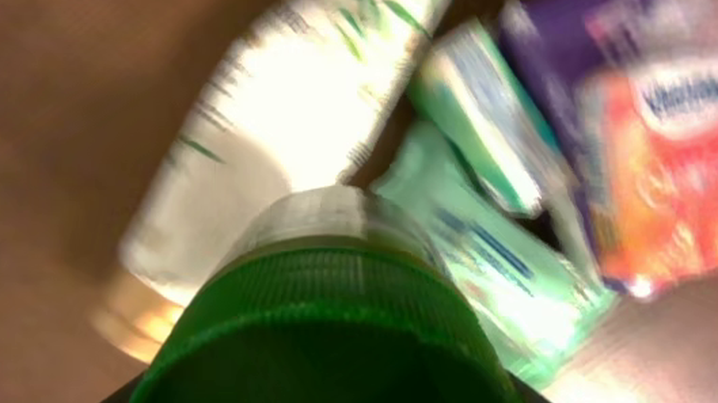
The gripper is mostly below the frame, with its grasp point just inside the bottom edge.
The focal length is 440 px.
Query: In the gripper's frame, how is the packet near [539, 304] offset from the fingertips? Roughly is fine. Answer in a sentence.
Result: The hand-frame displacement from the fingertips to the packet near [539, 304] is 0.09 m right, 0.03 m down and 0.09 m forward.
